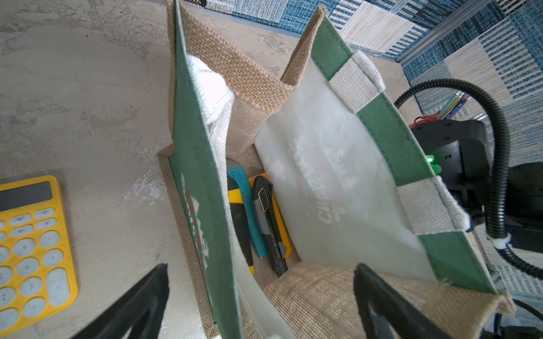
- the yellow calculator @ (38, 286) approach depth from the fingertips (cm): 6.0
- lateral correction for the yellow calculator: left
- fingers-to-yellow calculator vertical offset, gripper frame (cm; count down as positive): +10.8
